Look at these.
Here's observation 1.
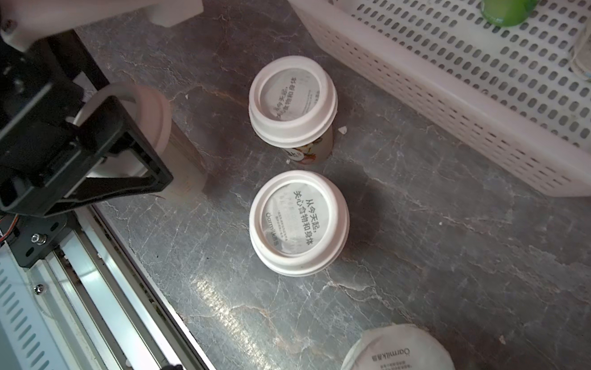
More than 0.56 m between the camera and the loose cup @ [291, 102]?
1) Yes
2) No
2) No
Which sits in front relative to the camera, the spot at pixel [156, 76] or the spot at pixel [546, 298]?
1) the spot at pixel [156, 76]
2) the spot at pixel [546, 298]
2) the spot at pixel [546, 298]
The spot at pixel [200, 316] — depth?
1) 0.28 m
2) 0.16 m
1) 0.28 m
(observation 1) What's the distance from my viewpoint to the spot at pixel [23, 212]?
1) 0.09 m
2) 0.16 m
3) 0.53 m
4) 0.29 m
2) 0.16 m
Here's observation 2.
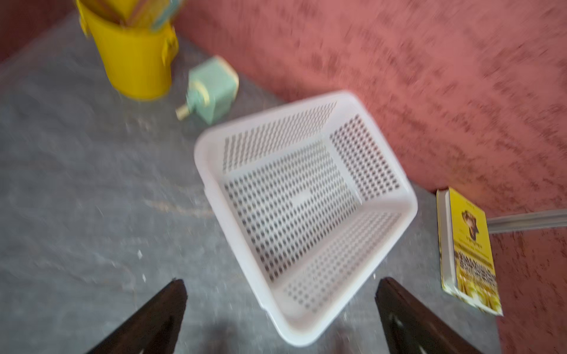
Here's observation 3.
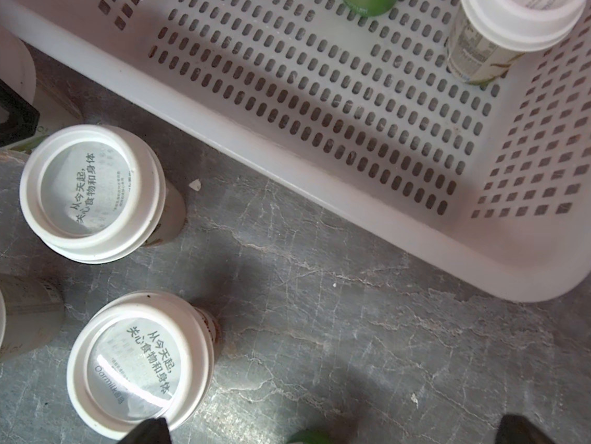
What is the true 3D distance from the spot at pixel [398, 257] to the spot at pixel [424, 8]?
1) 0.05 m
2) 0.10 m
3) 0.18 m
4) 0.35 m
3) 0.18 m
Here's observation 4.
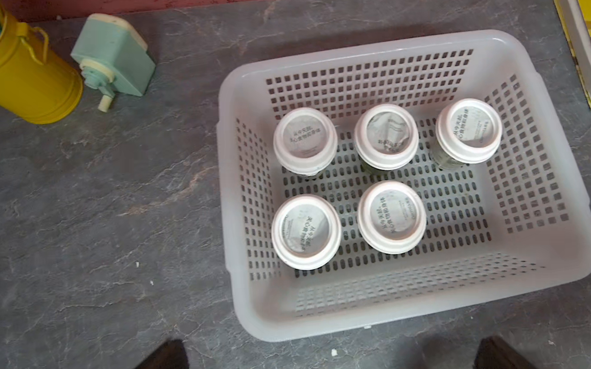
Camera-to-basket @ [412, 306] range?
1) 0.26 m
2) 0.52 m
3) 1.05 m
1) 0.26 m
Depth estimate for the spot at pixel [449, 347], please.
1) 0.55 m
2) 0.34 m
2) 0.34 m
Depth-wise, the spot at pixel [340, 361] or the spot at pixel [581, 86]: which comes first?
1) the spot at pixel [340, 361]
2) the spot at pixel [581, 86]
1) the spot at pixel [340, 361]
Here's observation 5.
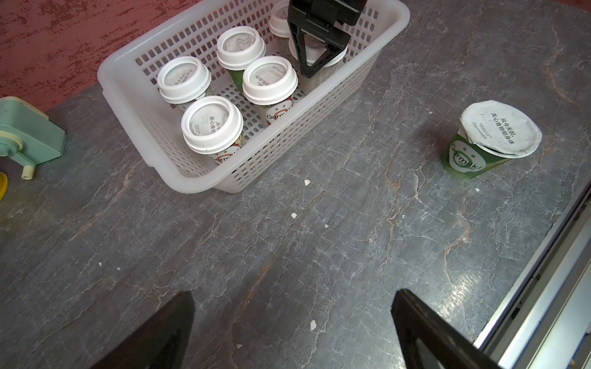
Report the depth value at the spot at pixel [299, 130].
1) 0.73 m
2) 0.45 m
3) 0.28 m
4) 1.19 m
3) 0.28 m
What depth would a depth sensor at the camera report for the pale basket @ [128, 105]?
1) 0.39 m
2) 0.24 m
2) 0.24 m
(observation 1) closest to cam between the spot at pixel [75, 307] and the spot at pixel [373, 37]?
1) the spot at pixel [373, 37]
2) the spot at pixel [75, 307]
1) the spot at pixel [373, 37]
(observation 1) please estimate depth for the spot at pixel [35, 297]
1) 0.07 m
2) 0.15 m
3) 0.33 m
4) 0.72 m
3) 0.33 m
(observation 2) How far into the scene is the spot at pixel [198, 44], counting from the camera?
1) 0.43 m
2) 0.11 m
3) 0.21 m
1) 0.43 m
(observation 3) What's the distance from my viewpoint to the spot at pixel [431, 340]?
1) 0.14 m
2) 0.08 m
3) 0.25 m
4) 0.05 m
3) 0.25 m
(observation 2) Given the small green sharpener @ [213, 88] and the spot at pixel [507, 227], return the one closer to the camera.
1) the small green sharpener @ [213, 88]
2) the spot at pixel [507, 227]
1) the small green sharpener @ [213, 88]
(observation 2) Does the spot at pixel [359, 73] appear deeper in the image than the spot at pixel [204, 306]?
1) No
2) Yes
2) Yes
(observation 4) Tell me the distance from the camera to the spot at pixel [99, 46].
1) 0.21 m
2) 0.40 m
2) 0.40 m
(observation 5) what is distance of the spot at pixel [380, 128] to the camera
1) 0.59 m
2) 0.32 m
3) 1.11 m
2) 0.32 m
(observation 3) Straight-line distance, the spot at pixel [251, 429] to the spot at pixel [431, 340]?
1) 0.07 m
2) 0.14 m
2) 0.14 m
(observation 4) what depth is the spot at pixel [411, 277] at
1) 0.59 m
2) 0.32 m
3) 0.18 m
2) 0.32 m
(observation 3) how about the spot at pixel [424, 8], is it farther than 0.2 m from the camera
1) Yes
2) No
1) Yes
